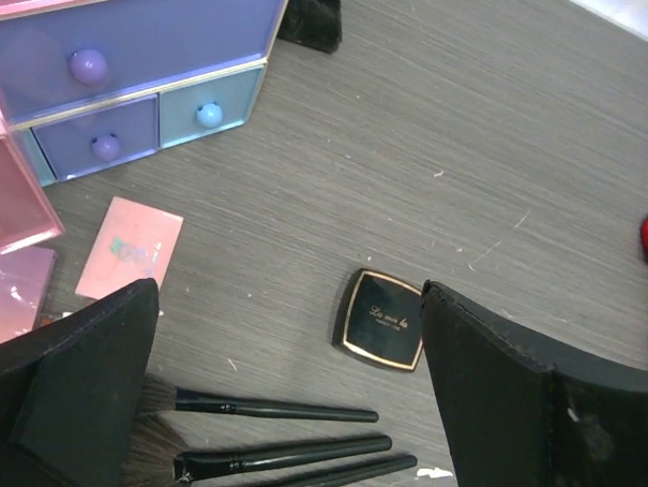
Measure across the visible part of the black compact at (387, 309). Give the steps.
True span ~ 6.8 cm
Opposite edges: (369, 363), (398, 278)
Span in the image = sqrt((398 - 369)**2 + (363 - 278)**2) = 90 px
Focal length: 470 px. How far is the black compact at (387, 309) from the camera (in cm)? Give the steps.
Depth = focal length * true span / span in the image = 470 * 6.8 / 90 = 35.5 cm
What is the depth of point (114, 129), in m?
0.30
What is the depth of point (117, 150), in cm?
31.1
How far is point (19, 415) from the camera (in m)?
0.07
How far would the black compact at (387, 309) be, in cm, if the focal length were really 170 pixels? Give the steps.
Depth = focal length * true span / span in the image = 170 * 6.8 / 90 = 12.8 cm
